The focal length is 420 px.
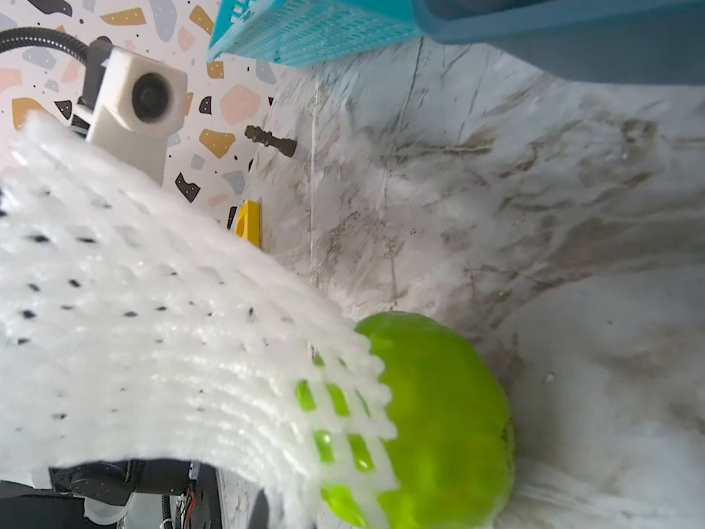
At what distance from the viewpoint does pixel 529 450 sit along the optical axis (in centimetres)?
15.5

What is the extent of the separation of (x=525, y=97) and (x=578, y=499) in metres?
0.15

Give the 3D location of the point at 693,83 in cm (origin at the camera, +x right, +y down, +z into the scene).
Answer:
(9.6, -4.8, 14.0)

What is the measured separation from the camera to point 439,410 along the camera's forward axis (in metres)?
0.13

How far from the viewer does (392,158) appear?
275 mm

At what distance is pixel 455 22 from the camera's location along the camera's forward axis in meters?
0.14

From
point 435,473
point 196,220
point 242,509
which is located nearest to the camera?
point 196,220

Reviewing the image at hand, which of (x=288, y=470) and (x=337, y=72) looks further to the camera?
(x=337, y=72)

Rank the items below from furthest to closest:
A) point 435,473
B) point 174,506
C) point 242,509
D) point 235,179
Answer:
point 235,179
point 174,506
point 242,509
point 435,473

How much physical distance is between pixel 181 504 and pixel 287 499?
1.480ft

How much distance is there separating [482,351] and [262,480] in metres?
0.12

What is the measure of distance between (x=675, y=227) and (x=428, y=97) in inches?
6.05

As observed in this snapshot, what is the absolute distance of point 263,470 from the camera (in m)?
0.09

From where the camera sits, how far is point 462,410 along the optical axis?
13.2cm

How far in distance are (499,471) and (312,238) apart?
0.24 metres

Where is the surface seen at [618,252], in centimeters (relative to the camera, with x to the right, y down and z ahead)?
(8.2, -0.3, 15.0)

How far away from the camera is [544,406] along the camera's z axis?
15.5cm

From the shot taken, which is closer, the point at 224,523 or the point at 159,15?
the point at 224,523

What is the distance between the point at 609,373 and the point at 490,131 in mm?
112

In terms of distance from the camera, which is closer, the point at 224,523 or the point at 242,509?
the point at 242,509

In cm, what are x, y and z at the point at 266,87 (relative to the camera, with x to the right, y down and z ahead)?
(-13.7, -25.4, 63.7)

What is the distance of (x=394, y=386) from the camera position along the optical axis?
13.0cm

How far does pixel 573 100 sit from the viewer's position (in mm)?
178
